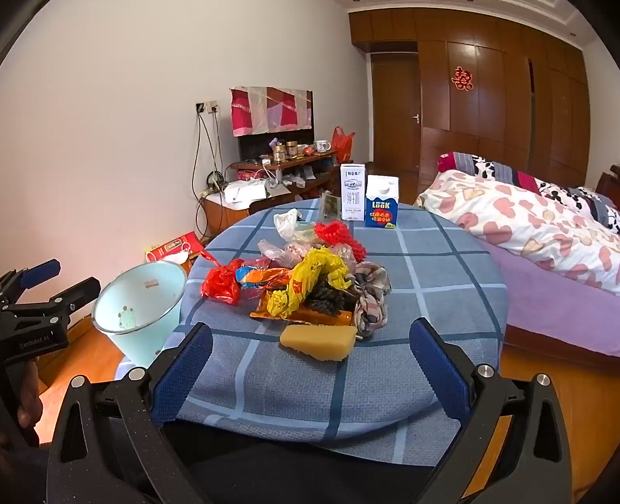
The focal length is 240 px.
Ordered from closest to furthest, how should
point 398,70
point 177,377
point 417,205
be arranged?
point 177,377
point 417,205
point 398,70

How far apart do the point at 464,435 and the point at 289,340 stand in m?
0.23

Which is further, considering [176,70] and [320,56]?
[320,56]

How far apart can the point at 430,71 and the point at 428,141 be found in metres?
1.05

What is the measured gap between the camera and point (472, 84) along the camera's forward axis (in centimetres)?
204.2

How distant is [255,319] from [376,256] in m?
0.24

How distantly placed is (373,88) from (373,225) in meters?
4.04

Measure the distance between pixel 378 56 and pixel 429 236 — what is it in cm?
421.5

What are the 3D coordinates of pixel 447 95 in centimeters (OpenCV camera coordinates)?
(182.1, -206.8, 233.2)

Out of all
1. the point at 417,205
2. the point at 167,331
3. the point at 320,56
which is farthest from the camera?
the point at 320,56

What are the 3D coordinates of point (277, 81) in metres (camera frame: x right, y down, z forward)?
(-0.295, -1.549, 1.807)

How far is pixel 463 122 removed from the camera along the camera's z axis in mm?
2393

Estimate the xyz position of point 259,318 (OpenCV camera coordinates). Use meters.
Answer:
(-0.066, 0.087, 0.307)

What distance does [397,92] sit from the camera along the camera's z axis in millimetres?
3156

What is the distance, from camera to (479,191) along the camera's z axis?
0.77 meters

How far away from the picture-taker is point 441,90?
2.34 meters

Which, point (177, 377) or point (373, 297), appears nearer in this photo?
point (177, 377)

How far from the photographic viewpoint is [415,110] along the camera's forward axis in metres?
3.11

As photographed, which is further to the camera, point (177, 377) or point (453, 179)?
point (453, 179)

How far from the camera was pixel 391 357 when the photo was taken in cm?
23.5

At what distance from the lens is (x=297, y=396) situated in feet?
0.68

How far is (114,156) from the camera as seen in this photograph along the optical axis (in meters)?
0.96

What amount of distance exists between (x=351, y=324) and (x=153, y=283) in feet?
1.49
